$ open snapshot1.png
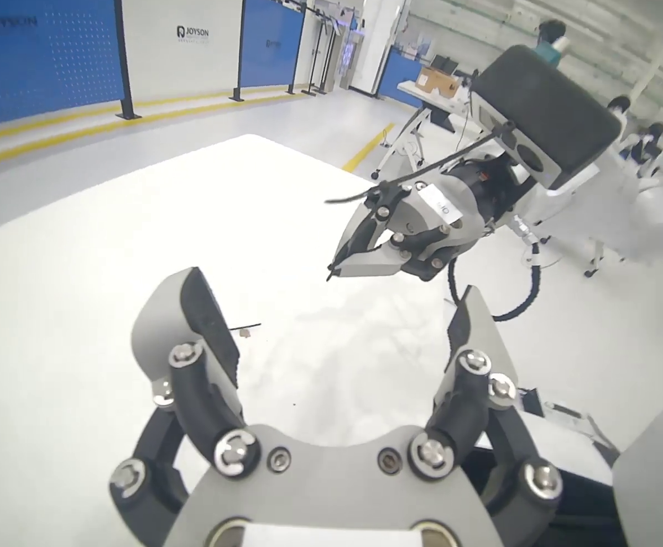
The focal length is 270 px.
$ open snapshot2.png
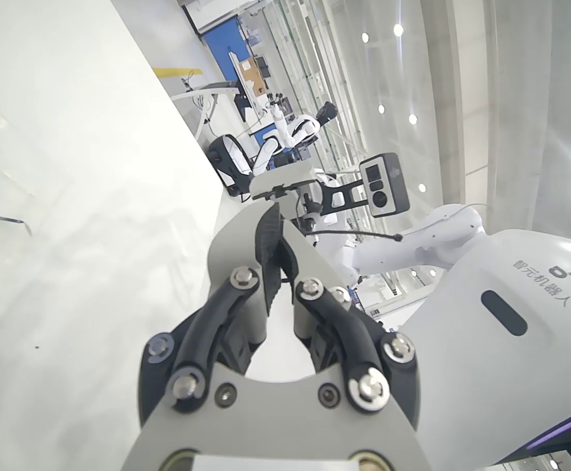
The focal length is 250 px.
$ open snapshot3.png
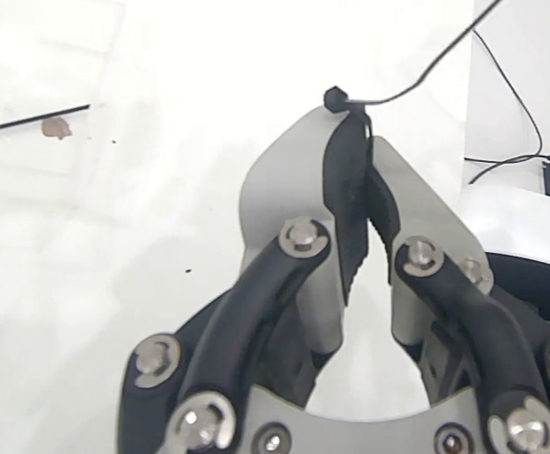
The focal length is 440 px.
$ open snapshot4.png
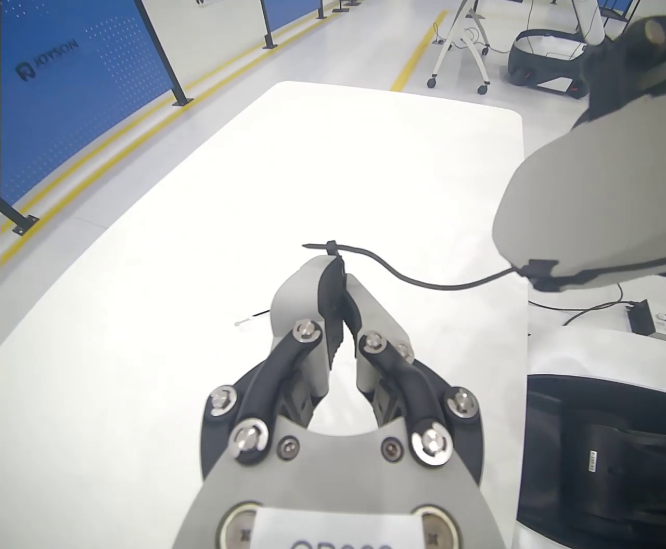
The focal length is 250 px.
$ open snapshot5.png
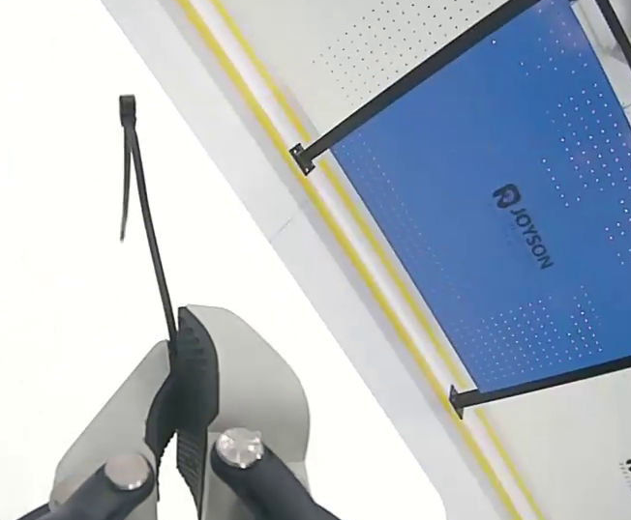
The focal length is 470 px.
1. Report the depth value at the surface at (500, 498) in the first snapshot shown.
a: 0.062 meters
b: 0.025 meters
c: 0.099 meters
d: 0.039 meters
a
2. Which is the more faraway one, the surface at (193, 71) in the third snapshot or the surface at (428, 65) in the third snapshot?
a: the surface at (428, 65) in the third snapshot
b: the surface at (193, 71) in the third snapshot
a
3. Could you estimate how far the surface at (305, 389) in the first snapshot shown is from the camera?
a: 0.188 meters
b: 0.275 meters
b
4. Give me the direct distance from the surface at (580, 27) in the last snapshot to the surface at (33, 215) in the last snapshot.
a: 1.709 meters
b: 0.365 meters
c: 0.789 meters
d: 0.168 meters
a
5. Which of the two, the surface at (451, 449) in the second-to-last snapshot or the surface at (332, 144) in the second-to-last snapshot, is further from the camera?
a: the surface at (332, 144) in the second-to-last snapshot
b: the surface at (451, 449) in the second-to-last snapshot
a
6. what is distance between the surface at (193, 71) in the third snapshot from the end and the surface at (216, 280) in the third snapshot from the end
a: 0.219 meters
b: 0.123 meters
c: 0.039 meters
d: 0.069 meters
b
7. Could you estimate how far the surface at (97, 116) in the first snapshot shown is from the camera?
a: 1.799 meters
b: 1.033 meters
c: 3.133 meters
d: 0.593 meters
a
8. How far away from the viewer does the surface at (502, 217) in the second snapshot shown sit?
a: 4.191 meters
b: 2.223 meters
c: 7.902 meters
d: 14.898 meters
a
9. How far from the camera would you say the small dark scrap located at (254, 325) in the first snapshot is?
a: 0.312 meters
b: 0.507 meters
a
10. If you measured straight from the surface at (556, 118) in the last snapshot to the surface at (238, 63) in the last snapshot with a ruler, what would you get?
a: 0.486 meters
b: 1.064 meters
b
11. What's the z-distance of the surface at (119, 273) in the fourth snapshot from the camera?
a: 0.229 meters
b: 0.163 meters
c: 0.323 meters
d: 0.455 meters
c
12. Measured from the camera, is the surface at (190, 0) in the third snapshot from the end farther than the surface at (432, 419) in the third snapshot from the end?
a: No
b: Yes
b
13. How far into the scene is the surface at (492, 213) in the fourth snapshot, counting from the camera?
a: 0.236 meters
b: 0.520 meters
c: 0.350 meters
c
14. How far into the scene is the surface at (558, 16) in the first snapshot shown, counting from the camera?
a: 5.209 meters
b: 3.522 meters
b
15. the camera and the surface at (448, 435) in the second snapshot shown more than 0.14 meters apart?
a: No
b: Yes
b
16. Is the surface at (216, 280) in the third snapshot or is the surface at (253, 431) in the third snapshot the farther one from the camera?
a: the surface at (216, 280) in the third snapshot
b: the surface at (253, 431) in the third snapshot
a
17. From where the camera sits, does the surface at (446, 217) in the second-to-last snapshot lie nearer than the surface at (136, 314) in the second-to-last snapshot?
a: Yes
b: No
b
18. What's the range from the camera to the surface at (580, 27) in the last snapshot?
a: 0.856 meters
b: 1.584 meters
b
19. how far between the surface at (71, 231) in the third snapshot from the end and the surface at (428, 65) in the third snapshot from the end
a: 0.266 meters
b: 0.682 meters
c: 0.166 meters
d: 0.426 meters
a
